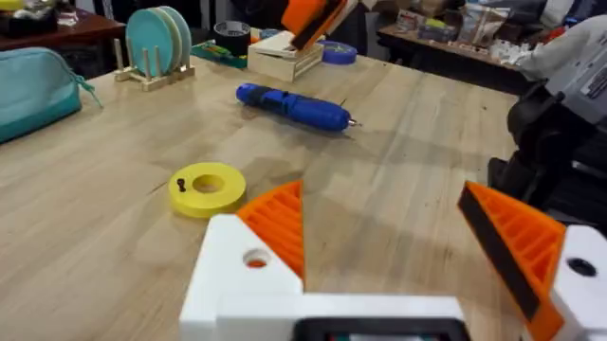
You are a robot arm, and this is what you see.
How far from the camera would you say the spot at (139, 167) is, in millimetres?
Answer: 449 millimetres
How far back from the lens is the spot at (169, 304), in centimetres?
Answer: 30.0 centimetres
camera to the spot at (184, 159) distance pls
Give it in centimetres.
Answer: 47.4 centimetres
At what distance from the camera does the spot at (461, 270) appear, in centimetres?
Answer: 37.1 centimetres
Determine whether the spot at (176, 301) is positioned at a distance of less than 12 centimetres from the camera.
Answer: nope
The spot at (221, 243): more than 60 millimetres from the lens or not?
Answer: yep
